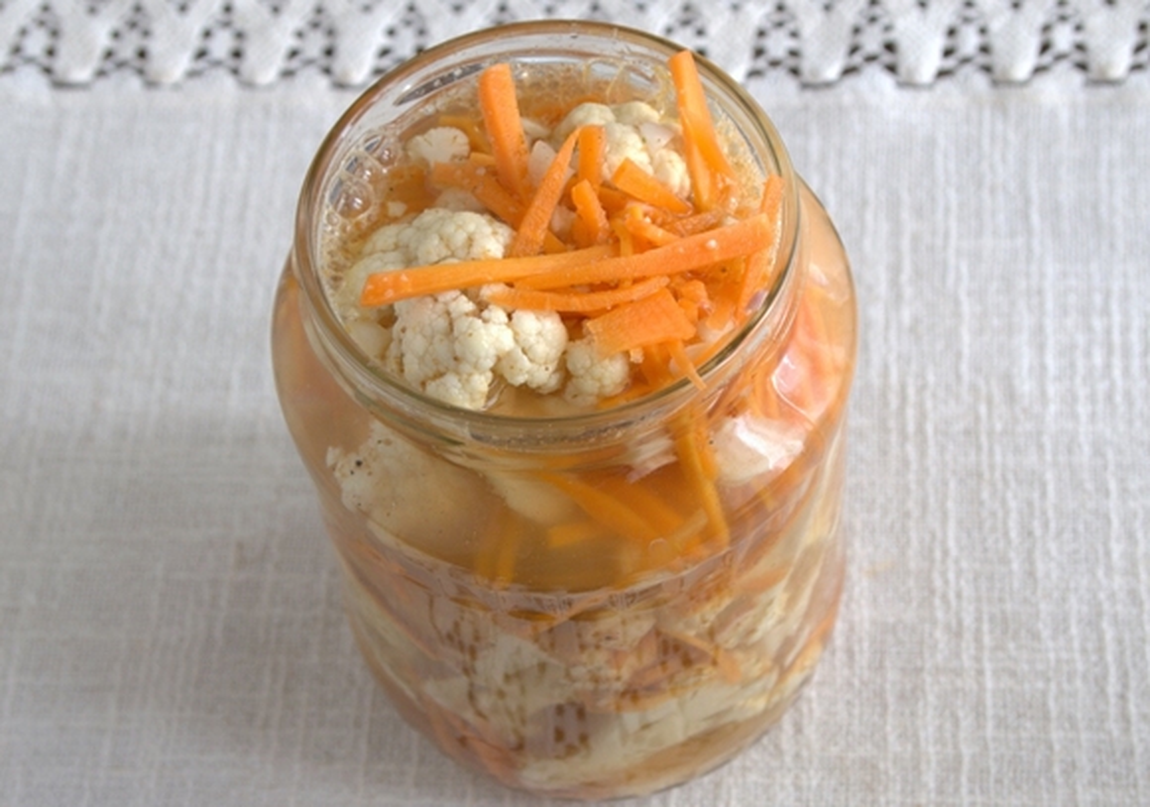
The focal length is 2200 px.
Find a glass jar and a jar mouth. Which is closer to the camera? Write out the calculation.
Glass jar: at (581, 510), depth ≈ 36.0 cm
Jar mouth: at (447, 76), depth ≈ 39.8 cm
Depths: 36.0 < 39.8
Answer: glass jar
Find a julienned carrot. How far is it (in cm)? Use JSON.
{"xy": [470, 274], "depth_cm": 35.1}
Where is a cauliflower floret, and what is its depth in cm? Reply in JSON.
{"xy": [453, 318], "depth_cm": 35.3}
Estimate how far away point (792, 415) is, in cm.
37.8
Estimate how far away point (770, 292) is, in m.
0.357
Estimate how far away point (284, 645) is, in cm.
45.1
